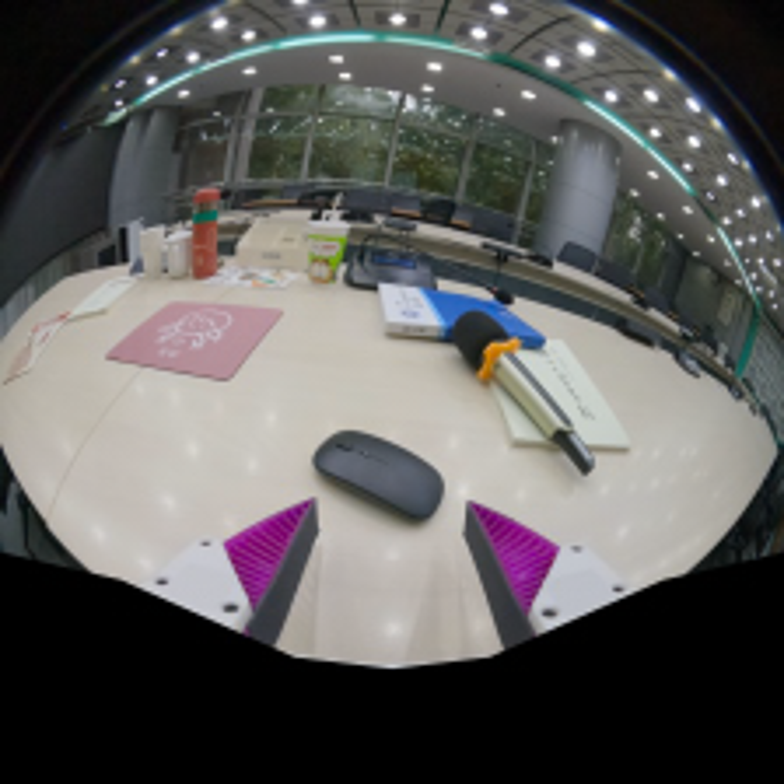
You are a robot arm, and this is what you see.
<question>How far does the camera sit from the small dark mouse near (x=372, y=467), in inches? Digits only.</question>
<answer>9.3</answer>
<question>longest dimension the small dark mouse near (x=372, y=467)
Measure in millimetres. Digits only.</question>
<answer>104</answer>
